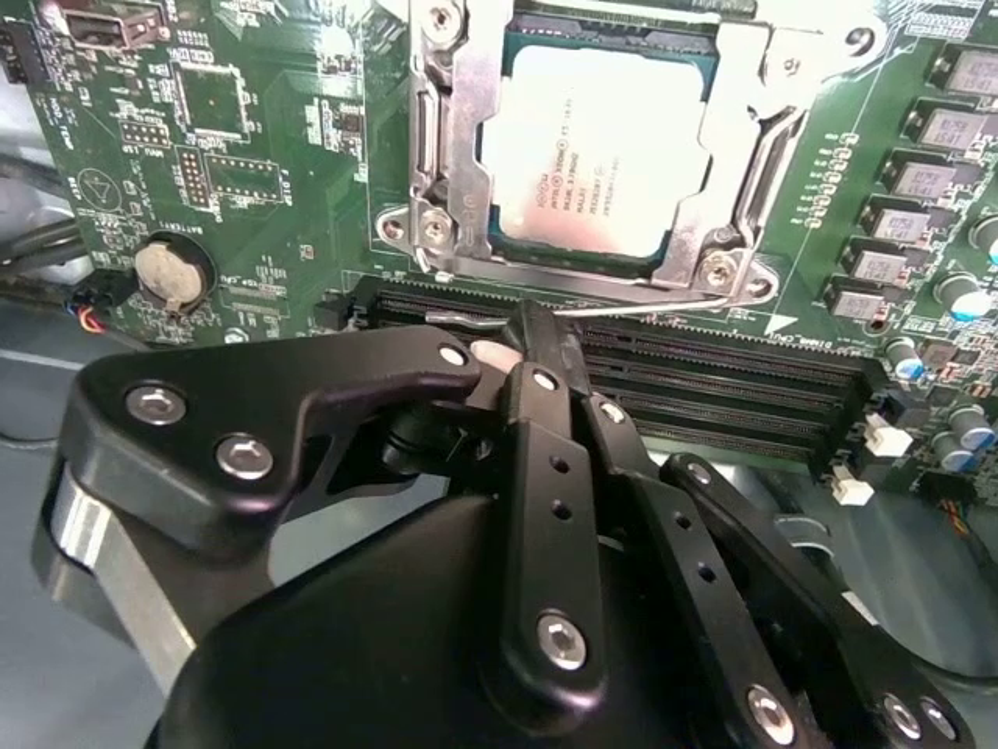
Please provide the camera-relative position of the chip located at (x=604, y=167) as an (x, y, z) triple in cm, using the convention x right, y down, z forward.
(2.4, -4.5, 13.7)
